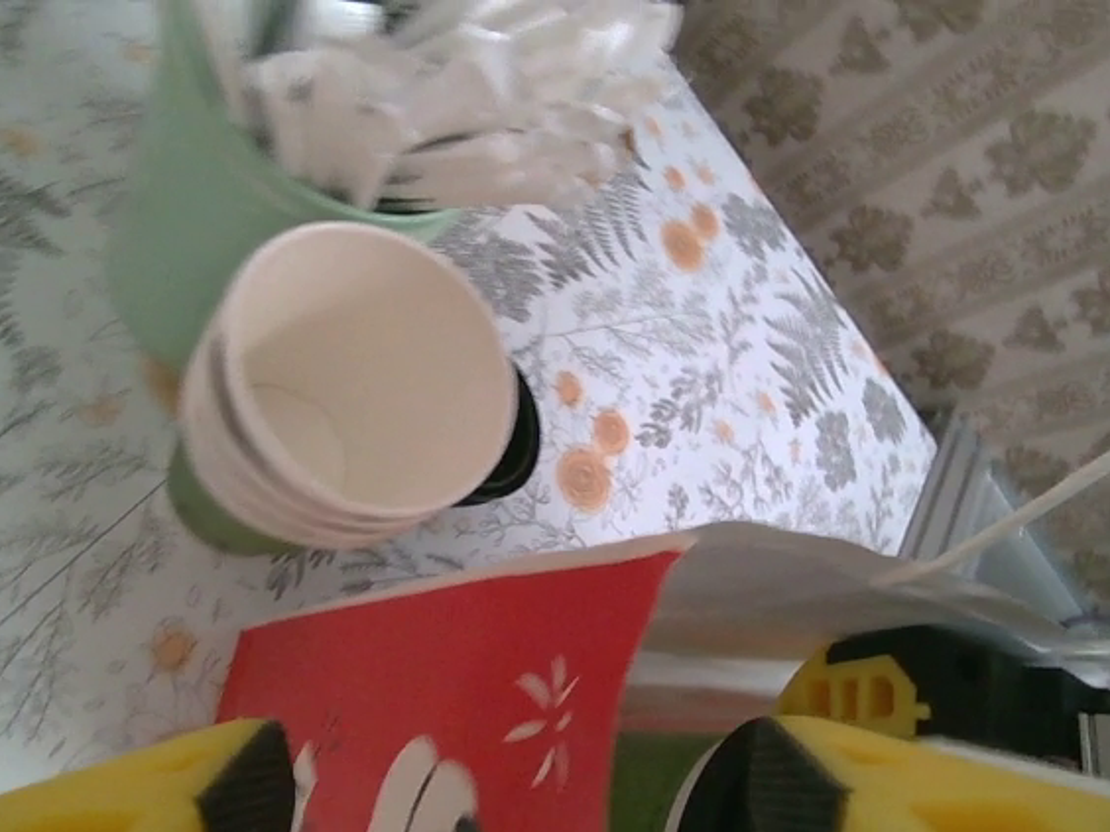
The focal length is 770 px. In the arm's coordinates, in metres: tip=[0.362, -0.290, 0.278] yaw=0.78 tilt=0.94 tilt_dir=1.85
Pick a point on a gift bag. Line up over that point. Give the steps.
Gift bag: pixel (445, 707)
Where the gripper would land: (161, 746)
Offset right in the image ≈ 0.020 m
Offset up in the image ≈ 0.007 m
Image right, in the arm's axes = (cos(yaw), sin(yaw)) = (cos(0.78), sin(0.78)) = (0.711, 0.703)
Image up, in the arm's axes = (-sin(yaw), cos(yaw)) = (-0.703, 0.711)
Move = offset right × image right + offset up × image up = 0.020 × (0.711, 0.703) + 0.007 × (-0.703, 0.711) = (0.009, 0.019) m
Target = tip + move = (0.362, -0.290) + (0.009, 0.019) = (0.371, -0.271) m
Length of the move = √(0.009² + 0.019²) = 0.021 m
Lined up before moving (within 0.02 m)? 0.021 ≥ 0.02, so no
